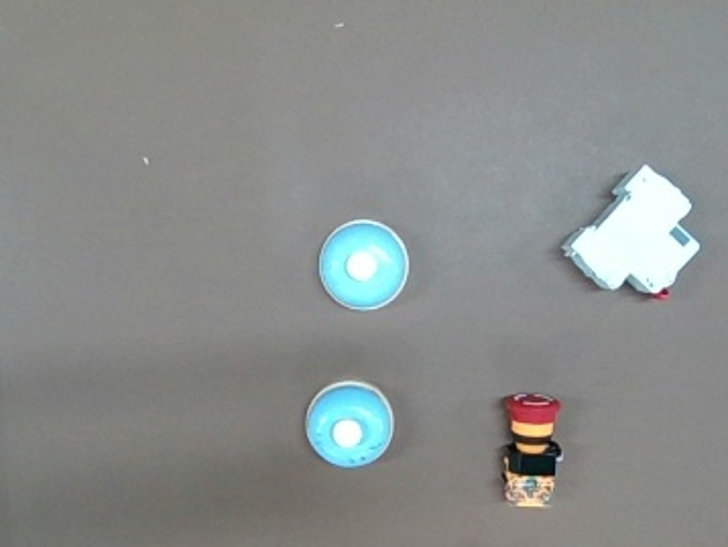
[request] The white block located at (633,236) and the surface at (293,131): distance? Answer in cm.
[reply] 24.7 cm
[request] Please report the distance between the lens and the white block located at (633,236). Answer in cm.
[reply] 53.1 cm
[request] How far off is the surface at (356,224) from whoever took this picture? Answer in cm.
[reply] 55.8 cm
[request] I want to know how far the surface at (682,320) is from the surface at (511,84). Answer in cm.
[reply] 20.8 cm
